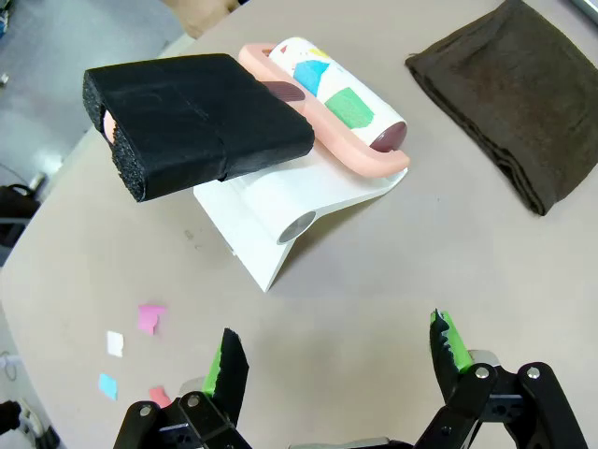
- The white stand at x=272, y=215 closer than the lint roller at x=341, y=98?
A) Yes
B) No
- A) Yes
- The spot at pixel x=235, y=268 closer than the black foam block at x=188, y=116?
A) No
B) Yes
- A) No
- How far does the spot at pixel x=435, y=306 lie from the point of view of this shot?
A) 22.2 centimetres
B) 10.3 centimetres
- A) 22.2 centimetres
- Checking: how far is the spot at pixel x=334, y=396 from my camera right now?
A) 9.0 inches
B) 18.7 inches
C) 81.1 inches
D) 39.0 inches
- A) 9.0 inches
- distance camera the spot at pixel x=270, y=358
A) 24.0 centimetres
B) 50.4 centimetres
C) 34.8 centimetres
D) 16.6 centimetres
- A) 24.0 centimetres
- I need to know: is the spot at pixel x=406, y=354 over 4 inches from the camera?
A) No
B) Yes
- B) Yes
